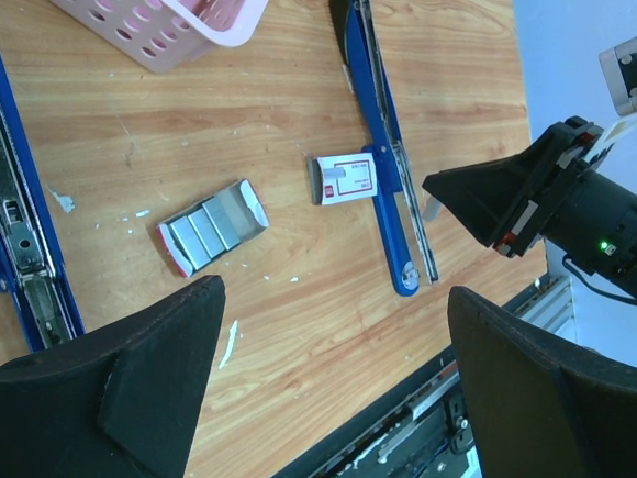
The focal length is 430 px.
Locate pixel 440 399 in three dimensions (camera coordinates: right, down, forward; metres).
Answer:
(0.137, 0.179, 0.471)

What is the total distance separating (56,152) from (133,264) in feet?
0.245

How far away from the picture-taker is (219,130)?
30.3 centimetres

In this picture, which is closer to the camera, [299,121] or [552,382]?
[552,382]

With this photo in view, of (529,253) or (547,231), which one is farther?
(529,253)

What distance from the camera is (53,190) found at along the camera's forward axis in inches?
9.36

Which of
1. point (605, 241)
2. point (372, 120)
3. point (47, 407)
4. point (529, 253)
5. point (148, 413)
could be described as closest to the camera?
point (47, 407)

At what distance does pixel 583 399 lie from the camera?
0.214ft

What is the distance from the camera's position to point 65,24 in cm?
24.3

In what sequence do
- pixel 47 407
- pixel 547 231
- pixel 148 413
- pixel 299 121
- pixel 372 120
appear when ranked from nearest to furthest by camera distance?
pixel 47 407 < pixel 148 413 < pixel 547 231 < pixel 299 121 < pixel 372 120

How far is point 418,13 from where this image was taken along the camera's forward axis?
1.506 ft

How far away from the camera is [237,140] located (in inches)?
12.29

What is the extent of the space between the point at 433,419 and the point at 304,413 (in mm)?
186

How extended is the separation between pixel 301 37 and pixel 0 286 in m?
0.273

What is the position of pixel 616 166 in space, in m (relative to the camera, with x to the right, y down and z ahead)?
(0.465, -0.113, 0.644)

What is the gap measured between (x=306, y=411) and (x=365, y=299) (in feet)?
0.360

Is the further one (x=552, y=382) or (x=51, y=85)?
(x=51, y=85)

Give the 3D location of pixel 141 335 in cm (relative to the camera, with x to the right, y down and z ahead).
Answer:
(-3.8, 2.1, 9.3)

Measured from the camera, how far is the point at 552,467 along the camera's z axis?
74 millimetres

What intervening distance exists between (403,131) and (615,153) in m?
0.427

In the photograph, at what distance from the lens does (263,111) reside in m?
0.327

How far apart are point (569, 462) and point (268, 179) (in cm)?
28.4

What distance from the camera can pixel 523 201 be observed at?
293 mm
